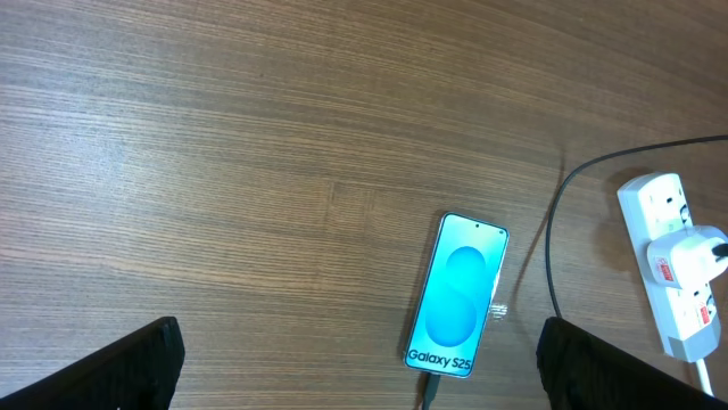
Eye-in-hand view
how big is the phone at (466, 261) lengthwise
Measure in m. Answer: Around 0.145 m long.
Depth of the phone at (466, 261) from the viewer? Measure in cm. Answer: Approximately 34.1 cm.
